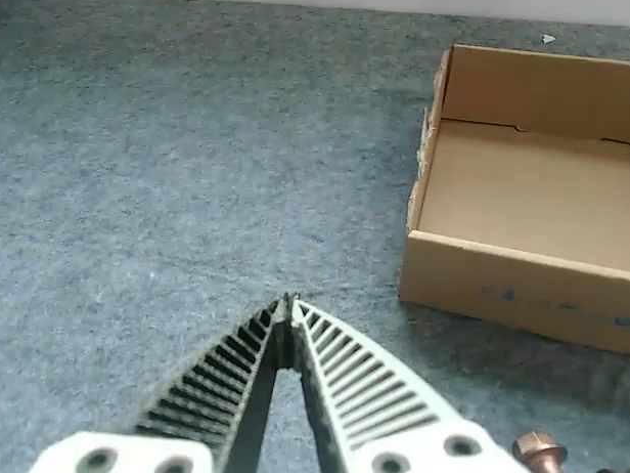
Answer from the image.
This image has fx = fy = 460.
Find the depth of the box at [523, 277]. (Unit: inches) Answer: 7.2 in.
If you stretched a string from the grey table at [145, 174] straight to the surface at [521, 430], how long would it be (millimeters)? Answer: Approximately 250 mm.
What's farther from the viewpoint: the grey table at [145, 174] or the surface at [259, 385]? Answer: The grey table at [145, 174] is the farther one.
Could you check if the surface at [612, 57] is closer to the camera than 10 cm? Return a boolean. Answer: false
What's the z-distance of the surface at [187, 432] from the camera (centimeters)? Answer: 8.1 cm, roughly.
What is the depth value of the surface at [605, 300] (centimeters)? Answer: 17.8 cm.
